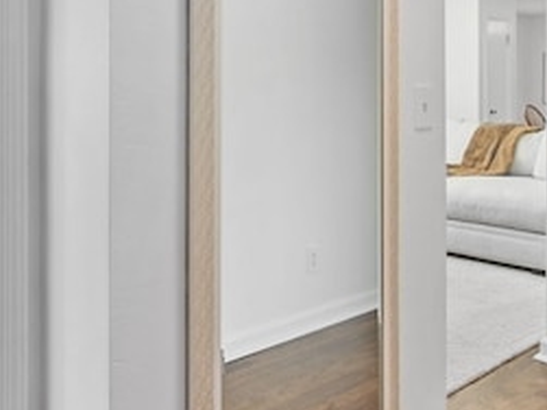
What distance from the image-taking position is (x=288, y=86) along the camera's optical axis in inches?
71.5

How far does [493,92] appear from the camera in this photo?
27.3ft

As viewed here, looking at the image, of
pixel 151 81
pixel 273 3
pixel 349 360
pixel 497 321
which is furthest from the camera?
pixel 497 321

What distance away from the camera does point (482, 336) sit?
3.57m

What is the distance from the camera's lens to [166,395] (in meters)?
1.55

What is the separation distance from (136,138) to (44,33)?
13.2 inches

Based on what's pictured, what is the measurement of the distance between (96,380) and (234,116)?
62 cm

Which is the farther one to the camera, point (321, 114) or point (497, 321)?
point (497, 321)

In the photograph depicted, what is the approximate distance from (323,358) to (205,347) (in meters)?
0.48

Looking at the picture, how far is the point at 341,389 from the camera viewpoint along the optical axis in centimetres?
202

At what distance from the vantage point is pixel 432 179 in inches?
88.3

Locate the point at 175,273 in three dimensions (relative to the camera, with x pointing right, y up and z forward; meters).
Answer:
(-0.20, -0.13, 1.53)

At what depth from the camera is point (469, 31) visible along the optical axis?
8.05 m

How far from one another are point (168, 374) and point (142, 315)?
148 mm

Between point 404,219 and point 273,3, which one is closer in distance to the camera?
point 273,3

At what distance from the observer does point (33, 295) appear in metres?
1.60

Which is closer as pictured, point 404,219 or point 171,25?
point 171,25

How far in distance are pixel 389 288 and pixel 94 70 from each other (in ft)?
3.37

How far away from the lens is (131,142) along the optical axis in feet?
4.65

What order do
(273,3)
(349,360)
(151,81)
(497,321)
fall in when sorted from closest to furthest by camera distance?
(151,81), (273,3), (349,360), (497,321)

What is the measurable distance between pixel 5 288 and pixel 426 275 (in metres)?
1.20

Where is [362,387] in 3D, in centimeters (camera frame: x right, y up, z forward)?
(23, -47, 206)

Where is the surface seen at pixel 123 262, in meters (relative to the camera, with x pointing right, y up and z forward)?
(-0.28, -0.11, 1.43)
